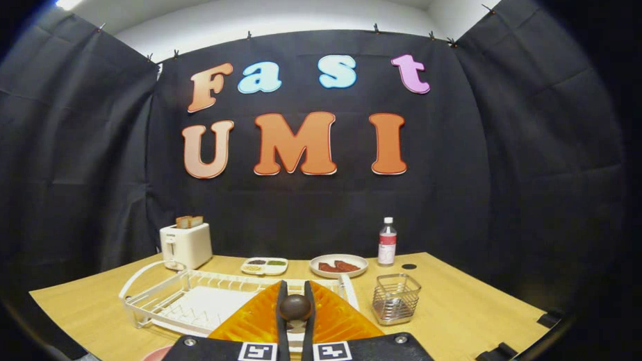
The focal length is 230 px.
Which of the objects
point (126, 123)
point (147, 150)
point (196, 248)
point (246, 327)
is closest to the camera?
point (246, 327)

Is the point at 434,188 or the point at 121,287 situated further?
the point at 434,188

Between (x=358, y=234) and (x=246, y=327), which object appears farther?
(x=358, y=234)

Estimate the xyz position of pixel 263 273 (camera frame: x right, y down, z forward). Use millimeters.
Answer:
(-171, 331, 631)

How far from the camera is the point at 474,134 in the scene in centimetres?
87.7

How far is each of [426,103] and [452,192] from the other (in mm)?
480

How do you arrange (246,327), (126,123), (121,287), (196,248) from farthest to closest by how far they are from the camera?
1. (126,123)
2. (196,248)
3. (121,287)
4. (246,327)

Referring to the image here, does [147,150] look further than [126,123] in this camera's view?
Yes

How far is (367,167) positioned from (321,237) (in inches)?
14.73

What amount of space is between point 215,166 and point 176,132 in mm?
334

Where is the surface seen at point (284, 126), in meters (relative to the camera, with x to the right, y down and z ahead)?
(-0.153, -0.272, 0.951)

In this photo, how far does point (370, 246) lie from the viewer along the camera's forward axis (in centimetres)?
88.6

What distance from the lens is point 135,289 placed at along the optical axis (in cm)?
36.3

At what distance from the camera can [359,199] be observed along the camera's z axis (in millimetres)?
910

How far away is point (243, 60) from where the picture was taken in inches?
39.47

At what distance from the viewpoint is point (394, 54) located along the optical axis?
38.09 inches

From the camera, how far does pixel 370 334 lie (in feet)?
0.239

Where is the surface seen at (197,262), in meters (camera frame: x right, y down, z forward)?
(-0.403, 0.315, 0.629)

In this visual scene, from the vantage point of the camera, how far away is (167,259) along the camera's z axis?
1.823ft

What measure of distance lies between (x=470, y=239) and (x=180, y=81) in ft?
5.788

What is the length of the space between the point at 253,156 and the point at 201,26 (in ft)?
4.104

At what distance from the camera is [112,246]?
2.209 ft

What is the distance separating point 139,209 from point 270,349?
3.902 feet
